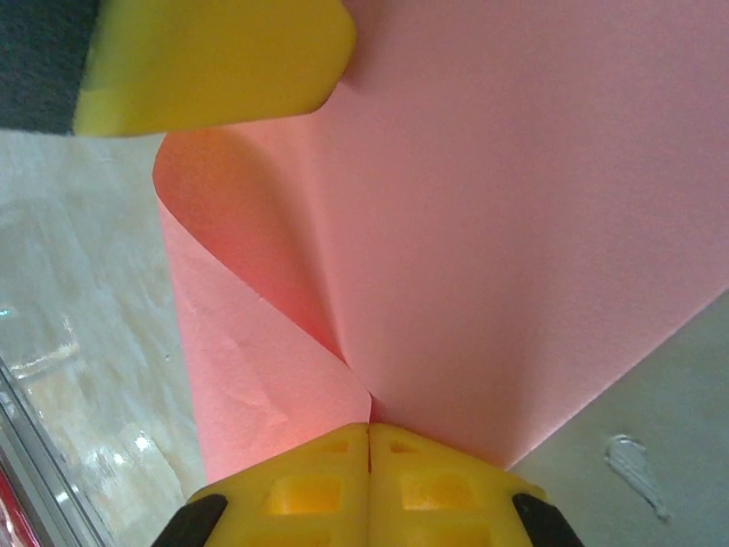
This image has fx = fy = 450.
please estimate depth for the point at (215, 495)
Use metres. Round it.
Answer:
About 0.06 m
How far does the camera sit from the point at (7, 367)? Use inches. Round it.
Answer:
About 10 in
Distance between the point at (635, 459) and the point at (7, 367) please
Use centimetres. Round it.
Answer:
About 30 cm
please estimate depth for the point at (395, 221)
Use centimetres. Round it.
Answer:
About 8 cm
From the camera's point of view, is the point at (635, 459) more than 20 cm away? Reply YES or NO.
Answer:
NO
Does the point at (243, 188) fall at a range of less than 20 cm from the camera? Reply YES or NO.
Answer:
YES
